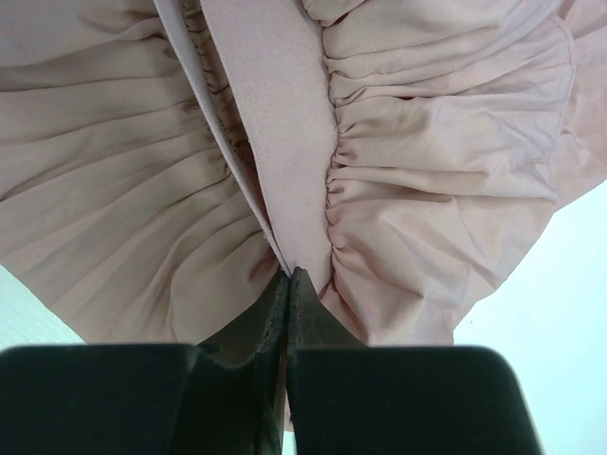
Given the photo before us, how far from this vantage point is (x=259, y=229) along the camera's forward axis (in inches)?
6.94

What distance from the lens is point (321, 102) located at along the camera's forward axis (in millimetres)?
161

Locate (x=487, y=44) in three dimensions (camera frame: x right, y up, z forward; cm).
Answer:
(7.9, 8.1, 16.1)

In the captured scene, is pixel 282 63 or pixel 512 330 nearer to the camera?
pixel 282 63

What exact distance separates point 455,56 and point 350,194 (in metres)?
0.073

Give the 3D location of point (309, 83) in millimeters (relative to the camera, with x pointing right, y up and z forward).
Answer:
(2, 62, 158)

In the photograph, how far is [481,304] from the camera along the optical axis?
264 millimetres

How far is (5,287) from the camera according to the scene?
0.167 meters

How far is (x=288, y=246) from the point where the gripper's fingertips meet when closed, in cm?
1.4

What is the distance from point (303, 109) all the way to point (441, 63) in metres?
0.061

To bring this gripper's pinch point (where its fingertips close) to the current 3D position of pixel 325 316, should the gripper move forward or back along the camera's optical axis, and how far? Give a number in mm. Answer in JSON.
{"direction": "back", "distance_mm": 52}

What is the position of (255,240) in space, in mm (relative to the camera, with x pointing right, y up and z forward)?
(-23, -5, 174)

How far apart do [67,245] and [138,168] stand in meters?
0.045

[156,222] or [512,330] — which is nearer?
[156,222]

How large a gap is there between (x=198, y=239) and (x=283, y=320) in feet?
0.301

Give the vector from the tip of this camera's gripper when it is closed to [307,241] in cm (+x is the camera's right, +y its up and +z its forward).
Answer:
(0.6, 1.4, 1.3)

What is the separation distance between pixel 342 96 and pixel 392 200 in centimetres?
4.9

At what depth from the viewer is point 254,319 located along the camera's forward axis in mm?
94

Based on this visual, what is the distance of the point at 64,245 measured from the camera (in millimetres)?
159

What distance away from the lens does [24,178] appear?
148mm

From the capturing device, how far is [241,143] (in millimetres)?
166

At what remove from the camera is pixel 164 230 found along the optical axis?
0.171 metres

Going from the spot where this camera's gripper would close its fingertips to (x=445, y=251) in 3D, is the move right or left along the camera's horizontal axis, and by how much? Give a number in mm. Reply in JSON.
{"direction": "right", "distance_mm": 67}

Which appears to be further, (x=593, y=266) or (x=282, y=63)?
(x=593, y=266)

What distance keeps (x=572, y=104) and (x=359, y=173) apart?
0.158 meters
